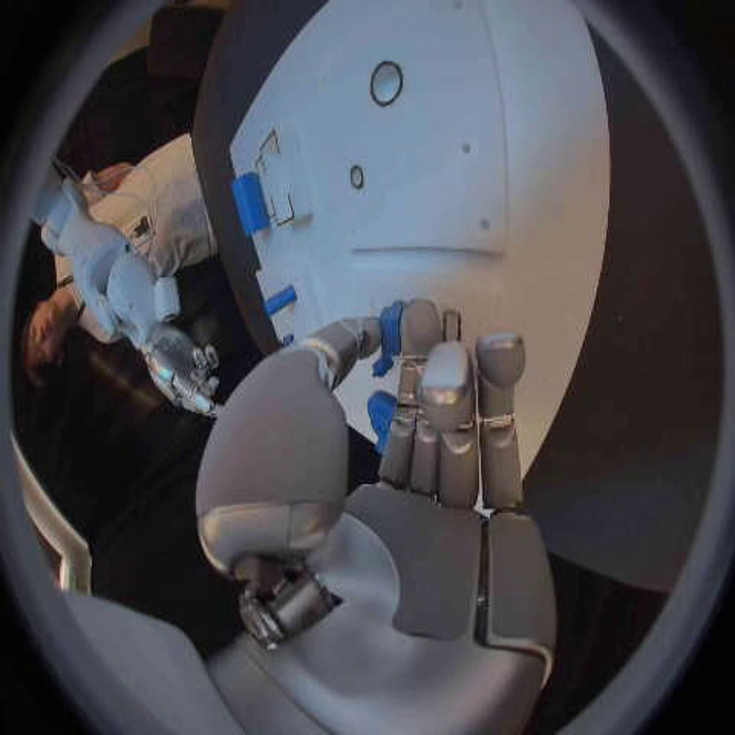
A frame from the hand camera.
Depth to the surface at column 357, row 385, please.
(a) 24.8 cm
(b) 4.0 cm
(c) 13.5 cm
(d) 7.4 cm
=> (a)
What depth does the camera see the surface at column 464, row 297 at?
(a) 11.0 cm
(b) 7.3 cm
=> (a)
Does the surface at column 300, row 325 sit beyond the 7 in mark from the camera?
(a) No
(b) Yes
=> (b)
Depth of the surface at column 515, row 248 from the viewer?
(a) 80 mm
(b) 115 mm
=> (a)
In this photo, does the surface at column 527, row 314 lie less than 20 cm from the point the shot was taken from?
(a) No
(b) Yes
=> (b)
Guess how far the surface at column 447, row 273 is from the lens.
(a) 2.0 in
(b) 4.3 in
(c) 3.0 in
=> (b)
